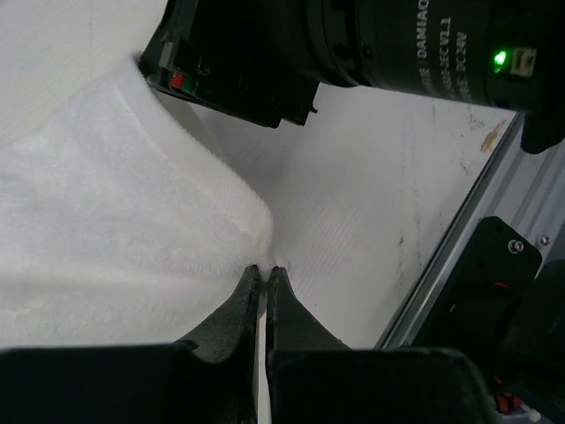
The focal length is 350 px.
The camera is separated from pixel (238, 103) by 14.5 centimetres.
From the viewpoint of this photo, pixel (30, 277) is 22.4 centimetres away.
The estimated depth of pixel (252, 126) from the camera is 28.4 centimetres.
